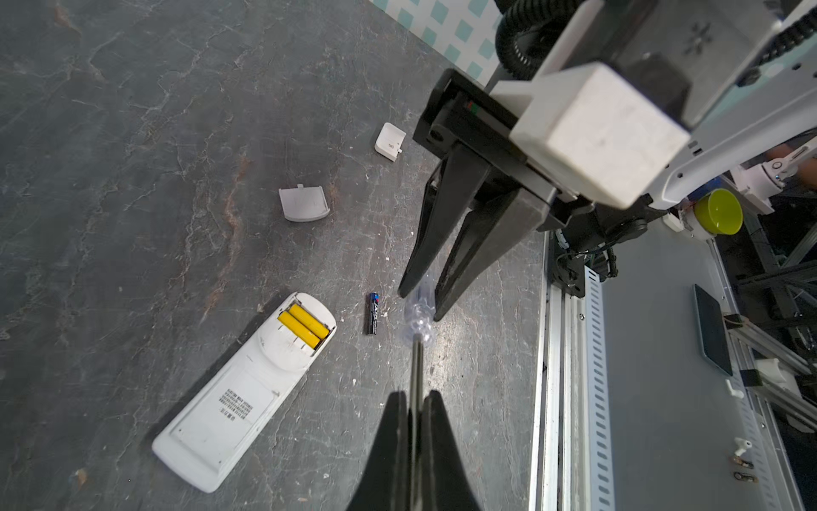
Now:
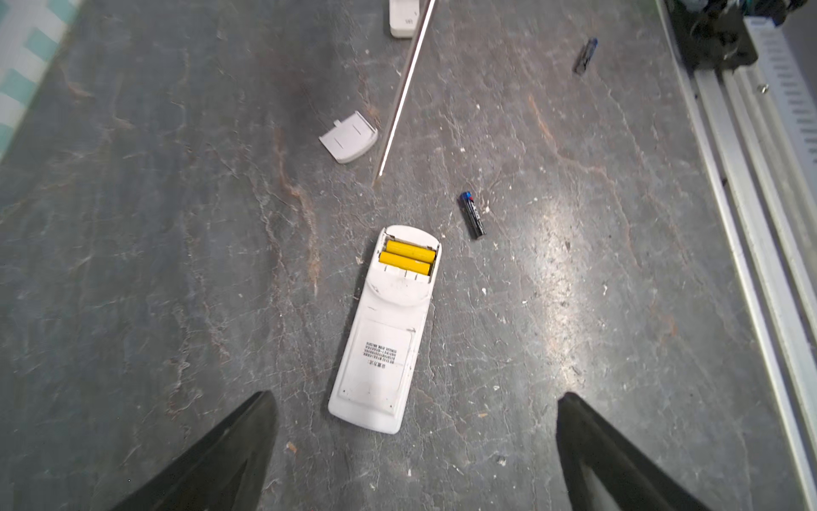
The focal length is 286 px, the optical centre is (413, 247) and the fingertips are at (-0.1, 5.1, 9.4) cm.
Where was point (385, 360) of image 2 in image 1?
[238, 413]
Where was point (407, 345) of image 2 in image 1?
[265, 406]
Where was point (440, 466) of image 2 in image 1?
out of view
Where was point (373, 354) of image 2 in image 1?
[229, 402]
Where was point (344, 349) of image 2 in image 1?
[202, 387]
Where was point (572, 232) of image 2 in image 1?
[438, 361]
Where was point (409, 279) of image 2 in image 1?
[296, 346]
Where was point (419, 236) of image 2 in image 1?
[322, 312]
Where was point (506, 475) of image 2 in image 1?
out of view
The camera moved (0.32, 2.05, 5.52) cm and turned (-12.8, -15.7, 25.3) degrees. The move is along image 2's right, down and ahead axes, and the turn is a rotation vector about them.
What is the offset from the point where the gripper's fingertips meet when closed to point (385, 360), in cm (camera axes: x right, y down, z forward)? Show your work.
Same point in image 1: (238, 413)
Lens distortion: small, but non-square pixels can throw off triangulation
Depth ~ 21.7 cm
Right of the camera ~ -2.1 cm
Down from the camera ~ 8.0 cm
Offset = (right, down, depth) - fingertips = (-2.1, 8.0, 21.7) - (-0.1, 5.1, 9.4) = (-2.0, 2.9, 12.3) cm
Between the fingers? no
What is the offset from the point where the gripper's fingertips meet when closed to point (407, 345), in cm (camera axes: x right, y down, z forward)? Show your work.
Same point in image 1: (265, 406)
Lens distortion: small
With the camera's turn undone = (265, 406) rotated by (12.8, 15.7, -25.3) degrees = (416, 349)
Parallax in x = 416 - 407 = 9 px, too small to triangulate
Depth ~ 22.0 cm
Right of the camera ~ -0.5 cm
Down from the camera ~ 7.1 cm
Offset = (right, down, depth) - fingertips = (-0.5, 7.1, 22.0) - (-0.1, 5.1, 9.4) = (-0.4, 2.0, 12.6) cm
Between the fingers? no
